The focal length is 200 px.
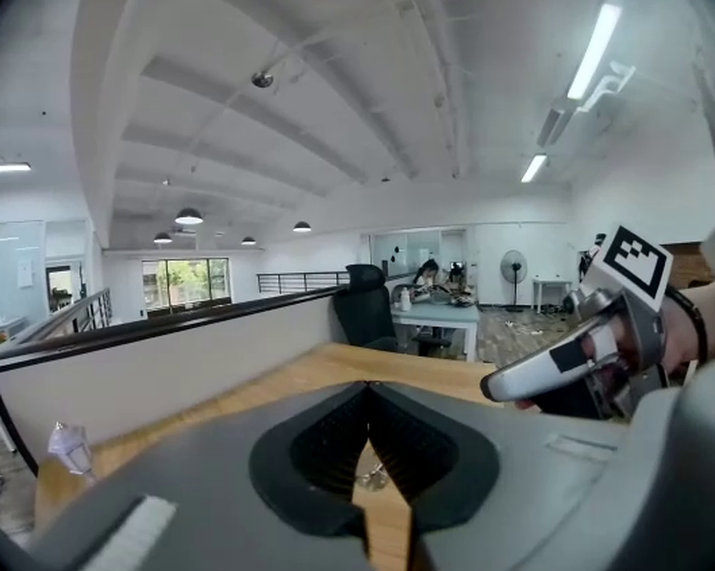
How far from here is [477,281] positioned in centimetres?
498.6

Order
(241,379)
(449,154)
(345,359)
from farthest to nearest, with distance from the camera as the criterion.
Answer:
(449,154)
(345,359)
(241,379)

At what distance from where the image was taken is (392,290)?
82.22 inches

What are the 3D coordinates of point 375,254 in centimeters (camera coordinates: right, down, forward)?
(53.3, -95.7, 620.4)

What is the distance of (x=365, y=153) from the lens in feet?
14.17

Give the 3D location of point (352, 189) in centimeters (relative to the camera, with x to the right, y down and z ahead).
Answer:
(-18.8, -297.5, 600.6)

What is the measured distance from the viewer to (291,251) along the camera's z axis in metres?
6.78

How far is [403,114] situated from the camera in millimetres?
2798

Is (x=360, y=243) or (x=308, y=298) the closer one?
(x=308, y=298)

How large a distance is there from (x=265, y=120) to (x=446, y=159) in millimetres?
3976

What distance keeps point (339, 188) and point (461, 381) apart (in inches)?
258.08

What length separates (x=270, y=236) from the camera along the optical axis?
694.9 cm

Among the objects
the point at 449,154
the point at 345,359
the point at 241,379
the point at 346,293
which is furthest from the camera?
the point at 449,154

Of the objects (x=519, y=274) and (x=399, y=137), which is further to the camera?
(x=519, y=274)

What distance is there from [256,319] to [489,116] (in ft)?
13.79

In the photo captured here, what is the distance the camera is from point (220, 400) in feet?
1.78

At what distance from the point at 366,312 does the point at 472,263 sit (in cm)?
487.6

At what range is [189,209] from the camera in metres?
3.10

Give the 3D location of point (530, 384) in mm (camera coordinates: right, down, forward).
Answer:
(123, 71, 110)

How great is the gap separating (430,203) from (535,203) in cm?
281.7

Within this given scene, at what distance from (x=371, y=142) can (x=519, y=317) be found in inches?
193.77

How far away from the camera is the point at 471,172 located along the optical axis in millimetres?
4514

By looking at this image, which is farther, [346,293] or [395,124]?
[395,124]
